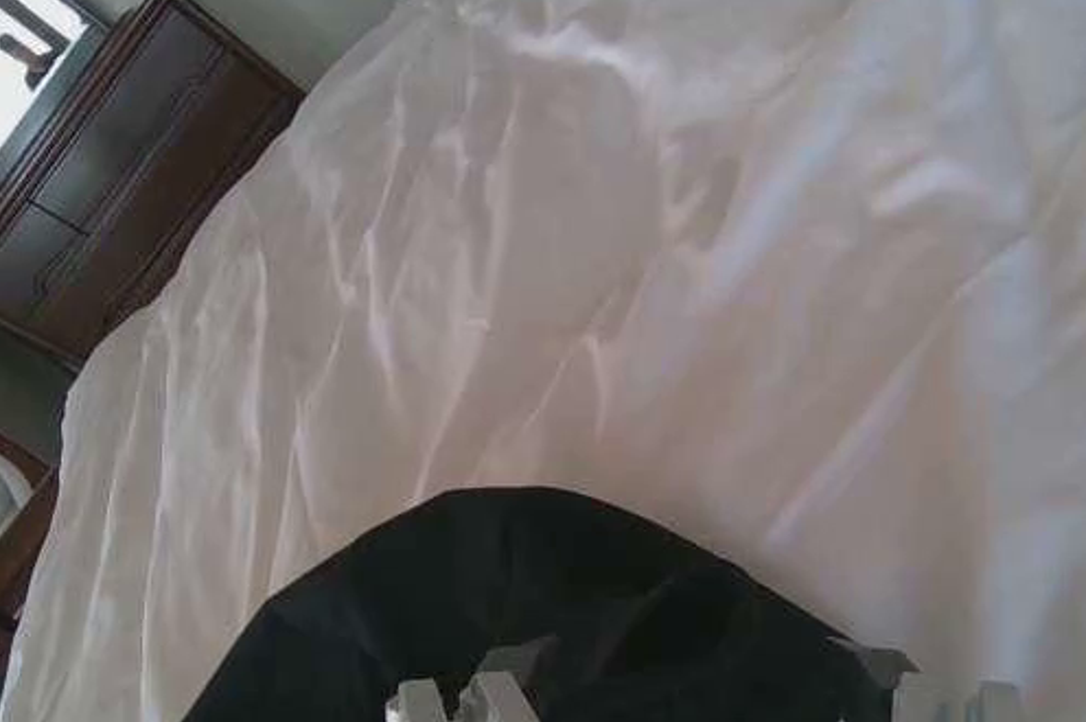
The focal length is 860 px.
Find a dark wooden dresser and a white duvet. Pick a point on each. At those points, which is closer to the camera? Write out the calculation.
Dark wooden dresser: pixel (176, 106), depth ≈ 248.0 cm
White duvet: pixel (920, 270), depth ≈ 33.6 cm
Comparison: 33.6 < 248.0
Closer: white duvet
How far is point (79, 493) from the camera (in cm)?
102.1
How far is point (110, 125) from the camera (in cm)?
243.3
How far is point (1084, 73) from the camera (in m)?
0.322
